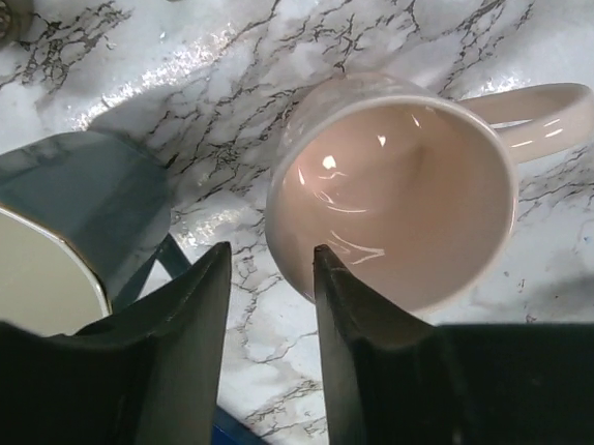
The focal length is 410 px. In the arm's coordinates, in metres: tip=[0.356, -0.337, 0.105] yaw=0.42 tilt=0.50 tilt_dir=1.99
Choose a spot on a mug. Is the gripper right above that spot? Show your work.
Mug: at (395, 175)
Where the gripper would land: (272, 252)
Gap right in the image: about 0.064 m
Gap up in the image: about 0.005 m
Image right, in the arm's axes = (cos(yaw), sin(yaw)) = (cos(0.42), sin(0.42)) = (0.913, 0.408)
Image up, in the arm's axes = (-sin(yaw), cos(yaw)) = (-0.408, 0.913)
Move = gap right * image right + gap up * image up = 0.064 * (0.913, 0.408) + 0.005 * (-0.408, 0.913) = (0.056, 0.031) m
Target = tip + move = (0.356, -0.337) + (0.056, 0.031) = (0.412, -0.306) m
Distance to move = sqrt(0.056^2 + 0.031^2) = 0.064 m
Lined up (within 0.02 m)? 0.064 >= 0.02, so no
